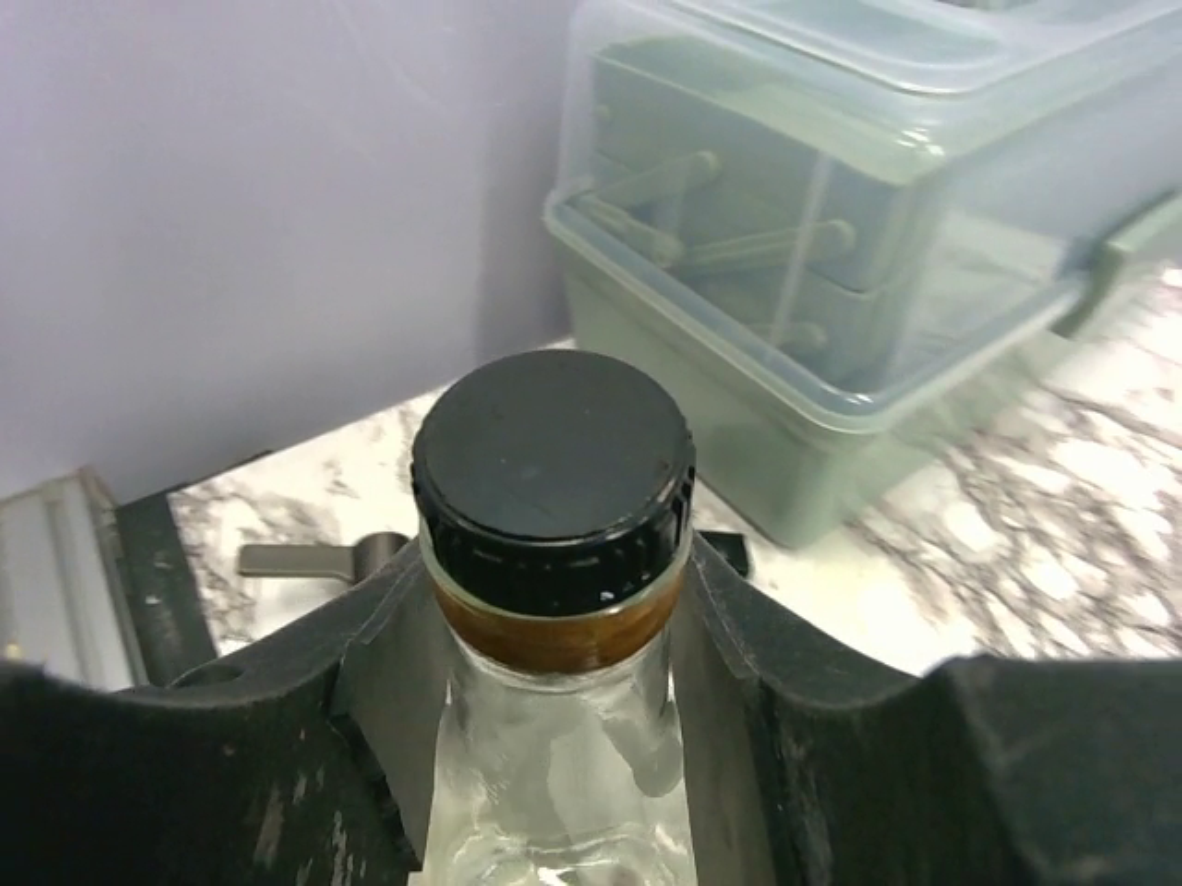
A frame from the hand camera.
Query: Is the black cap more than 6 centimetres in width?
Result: nope
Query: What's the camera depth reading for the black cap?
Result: 9.5 centimetres
